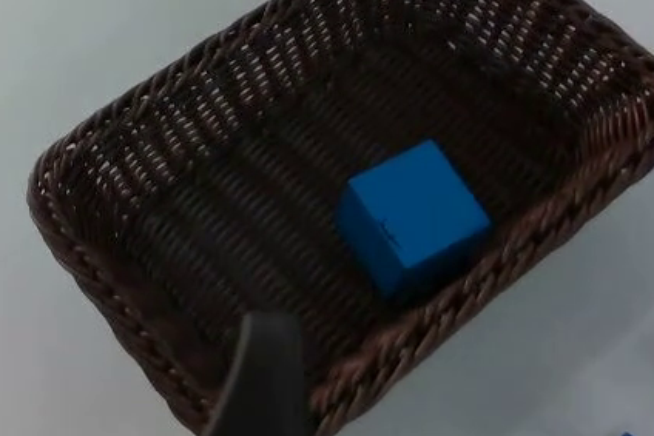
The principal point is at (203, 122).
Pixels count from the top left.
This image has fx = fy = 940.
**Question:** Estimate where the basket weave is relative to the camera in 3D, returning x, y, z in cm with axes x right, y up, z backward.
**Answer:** [-1.2, -4.7, -53.6]

